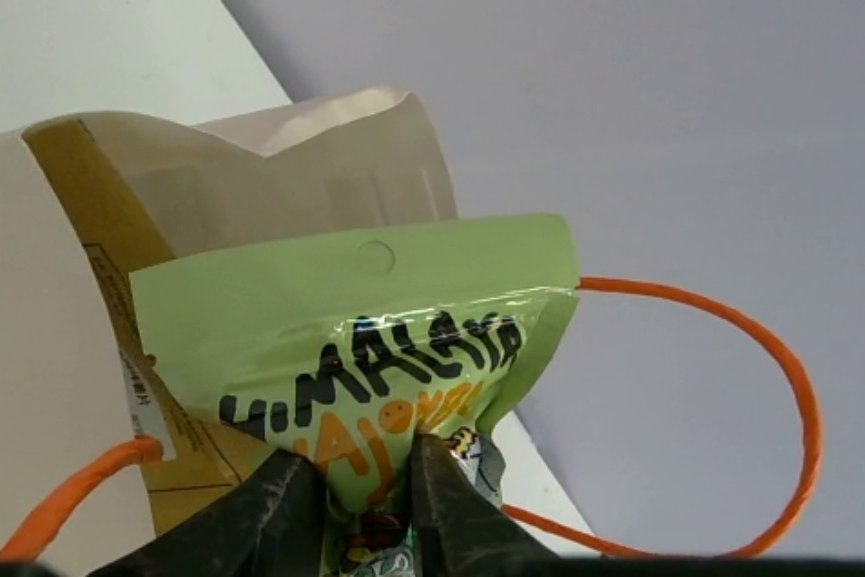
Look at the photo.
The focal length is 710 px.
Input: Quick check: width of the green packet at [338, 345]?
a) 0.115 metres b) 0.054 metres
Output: b
